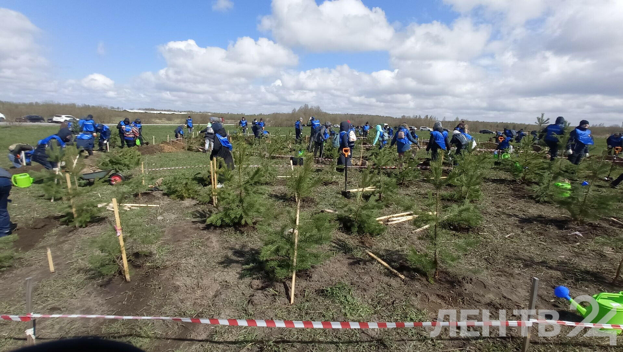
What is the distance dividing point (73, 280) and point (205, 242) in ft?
6.07

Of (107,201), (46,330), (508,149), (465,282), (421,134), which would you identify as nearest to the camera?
(46,330)

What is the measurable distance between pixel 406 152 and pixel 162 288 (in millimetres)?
8473

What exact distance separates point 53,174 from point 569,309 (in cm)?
864

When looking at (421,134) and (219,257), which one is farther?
(421,134)

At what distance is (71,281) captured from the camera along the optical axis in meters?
4.04

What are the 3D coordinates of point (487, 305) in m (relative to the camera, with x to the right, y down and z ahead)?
(2.16, 1.59, 3.61)

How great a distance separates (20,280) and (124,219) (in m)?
1.49

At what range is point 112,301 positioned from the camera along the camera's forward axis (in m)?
3.66

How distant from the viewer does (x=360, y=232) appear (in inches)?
223

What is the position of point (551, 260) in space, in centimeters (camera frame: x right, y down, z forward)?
(389, 137, 476)

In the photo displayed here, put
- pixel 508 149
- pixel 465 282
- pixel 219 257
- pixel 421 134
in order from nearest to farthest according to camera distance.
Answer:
pixel 465 282, pixel 219 257, pixel 508 149, pixel 421 134

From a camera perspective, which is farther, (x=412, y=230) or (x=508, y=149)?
(x=508, y=149)

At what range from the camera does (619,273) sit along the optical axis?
413cm

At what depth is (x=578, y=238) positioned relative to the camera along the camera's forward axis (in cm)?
557

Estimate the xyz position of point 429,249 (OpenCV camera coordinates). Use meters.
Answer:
(1.56, 0.97, 3.88)

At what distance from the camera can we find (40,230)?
18.2ft

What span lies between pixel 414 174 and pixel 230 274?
6.71m

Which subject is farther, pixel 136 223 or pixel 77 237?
pixel 77 237

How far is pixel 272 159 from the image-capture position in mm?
14102

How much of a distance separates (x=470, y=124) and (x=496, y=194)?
74.4m

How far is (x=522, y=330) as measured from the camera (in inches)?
124

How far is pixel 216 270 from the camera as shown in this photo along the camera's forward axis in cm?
439
